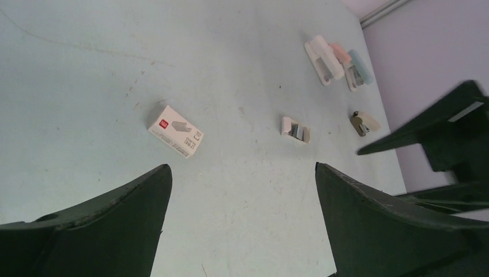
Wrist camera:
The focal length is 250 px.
Physically, the small white printed cardboard box at <172, 129> is about 2 inches in length.
From the lens, the small white printed cardboard box at <172, 129> is about 11 inches away.
